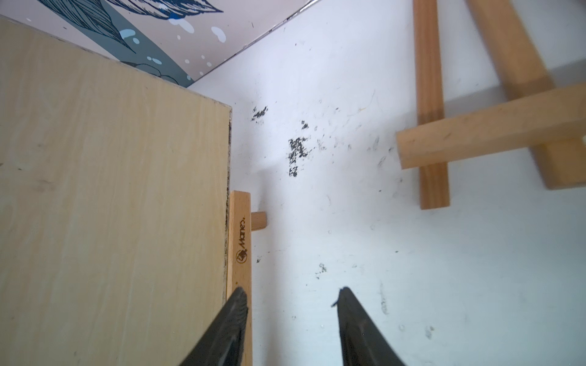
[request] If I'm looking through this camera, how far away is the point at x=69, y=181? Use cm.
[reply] ~13.6 cm
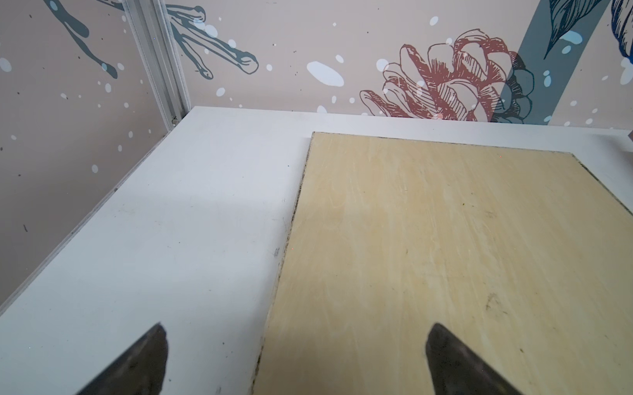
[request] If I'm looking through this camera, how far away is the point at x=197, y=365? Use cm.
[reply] ~17.2 cm
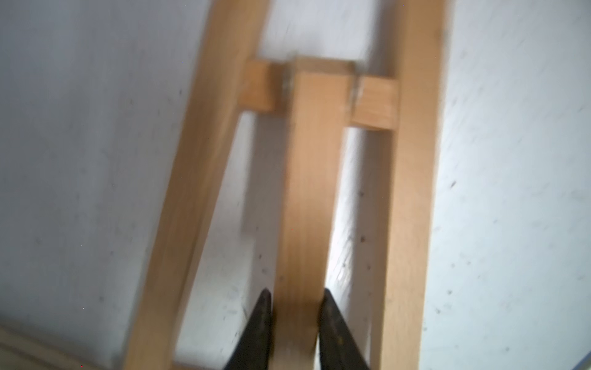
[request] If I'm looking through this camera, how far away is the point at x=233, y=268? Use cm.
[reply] ~12.6 cm
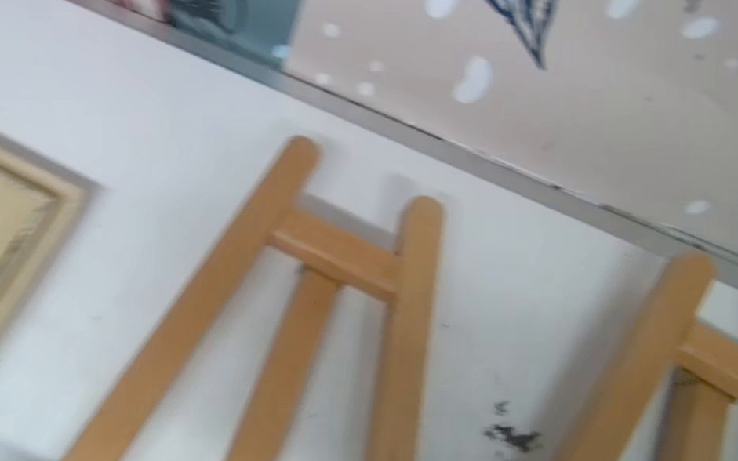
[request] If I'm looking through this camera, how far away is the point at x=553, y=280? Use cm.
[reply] ~34.1 cm
